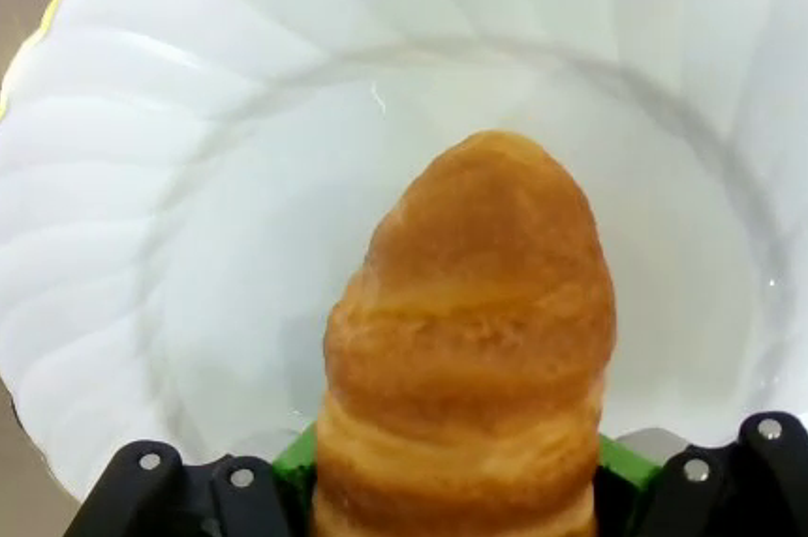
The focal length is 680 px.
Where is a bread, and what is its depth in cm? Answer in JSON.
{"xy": [465, 352], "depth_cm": 8.9}
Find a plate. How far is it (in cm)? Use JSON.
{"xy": [185, 106], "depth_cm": 11.9}
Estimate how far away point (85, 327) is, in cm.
14.0
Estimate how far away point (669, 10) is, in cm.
10.6
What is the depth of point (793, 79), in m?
0.107
